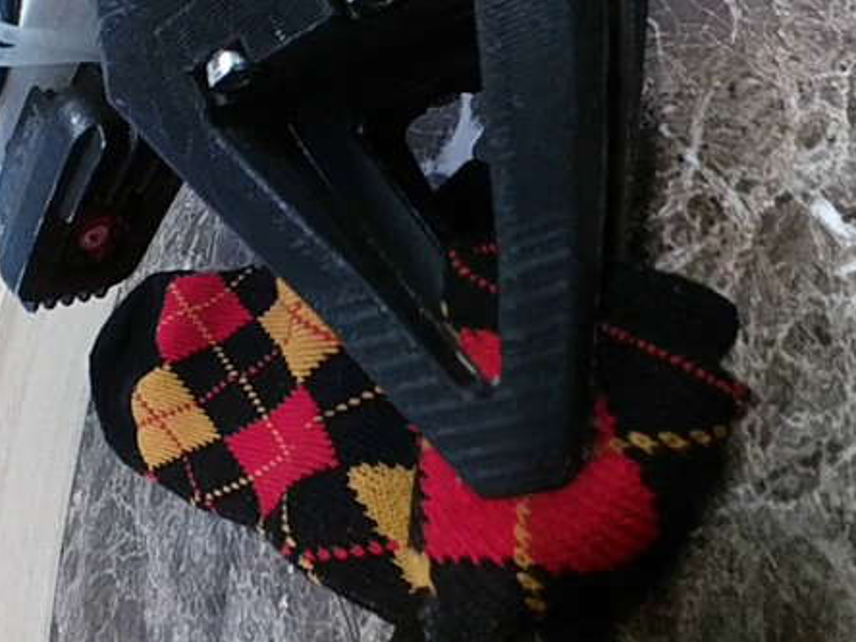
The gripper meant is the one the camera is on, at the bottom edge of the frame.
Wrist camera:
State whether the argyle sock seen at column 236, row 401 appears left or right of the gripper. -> Left
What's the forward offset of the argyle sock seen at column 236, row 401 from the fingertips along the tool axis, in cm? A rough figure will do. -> 8 centimeters
